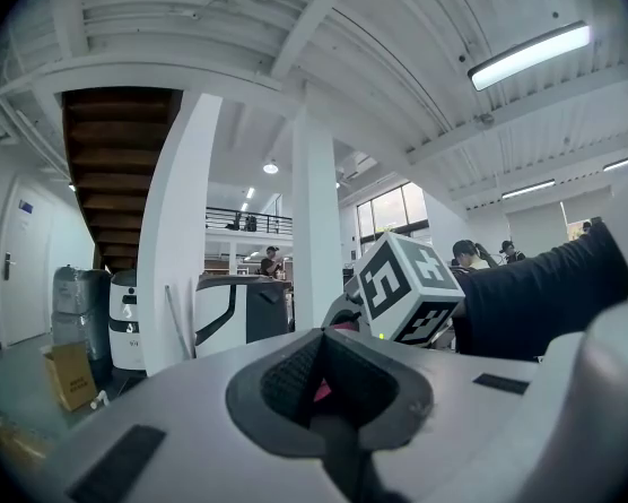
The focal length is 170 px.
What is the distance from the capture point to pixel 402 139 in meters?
1.736

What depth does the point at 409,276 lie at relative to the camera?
0.360 ft

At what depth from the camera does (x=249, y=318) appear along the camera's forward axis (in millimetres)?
1126

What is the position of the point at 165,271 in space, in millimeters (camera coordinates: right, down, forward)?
(-898, 130, 849)

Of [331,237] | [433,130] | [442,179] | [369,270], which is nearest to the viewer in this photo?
[369,270]

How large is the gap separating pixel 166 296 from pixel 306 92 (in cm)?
180.9

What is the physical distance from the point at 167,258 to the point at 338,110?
1830 mm

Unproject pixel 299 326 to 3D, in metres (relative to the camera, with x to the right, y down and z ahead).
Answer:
(-0.090, 0.469, 1.025)

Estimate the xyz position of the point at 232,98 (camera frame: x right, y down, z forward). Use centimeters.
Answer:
(-64.6, -116.9, 96.9)

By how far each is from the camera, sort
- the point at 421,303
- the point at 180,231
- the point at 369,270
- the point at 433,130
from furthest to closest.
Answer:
the point at 433,130
the point at 180,231
the point at 369,270
the point at 421,303

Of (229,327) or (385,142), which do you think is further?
(385,142)

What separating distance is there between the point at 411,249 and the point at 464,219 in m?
5.620

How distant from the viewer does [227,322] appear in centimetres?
106.2

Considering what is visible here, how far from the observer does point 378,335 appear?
128mm

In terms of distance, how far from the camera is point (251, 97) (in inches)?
39.00

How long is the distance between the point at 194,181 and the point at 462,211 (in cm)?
571.3

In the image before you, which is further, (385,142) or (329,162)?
(385,142)

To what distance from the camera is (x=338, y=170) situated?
19.244ft

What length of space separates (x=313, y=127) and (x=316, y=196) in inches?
22.46

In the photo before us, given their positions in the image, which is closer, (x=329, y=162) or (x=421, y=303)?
(x=421, y=303)

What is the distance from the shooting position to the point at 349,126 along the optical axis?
1397mm

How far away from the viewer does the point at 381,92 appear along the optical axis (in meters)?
1.143

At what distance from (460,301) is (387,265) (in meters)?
0.072
